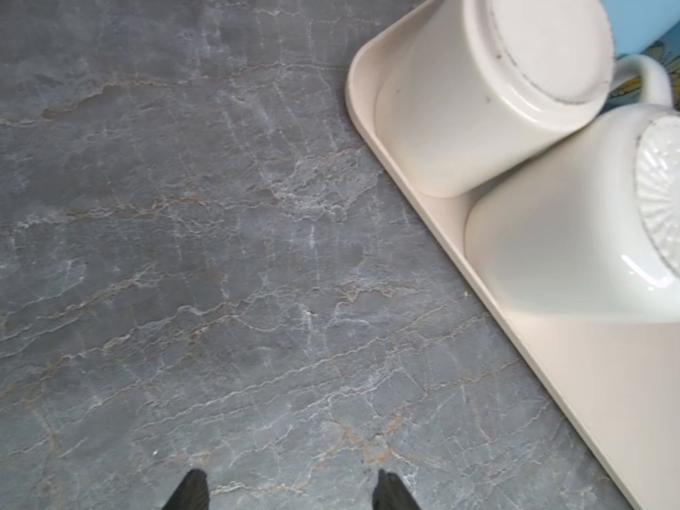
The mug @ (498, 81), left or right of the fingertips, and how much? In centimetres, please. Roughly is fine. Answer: right: 8
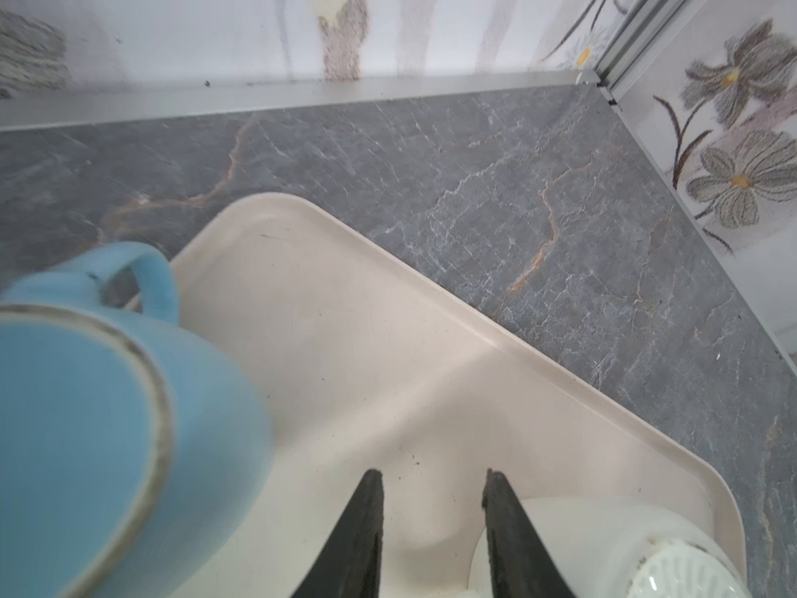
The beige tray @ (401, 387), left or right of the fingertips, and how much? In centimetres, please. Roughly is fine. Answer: left: 2
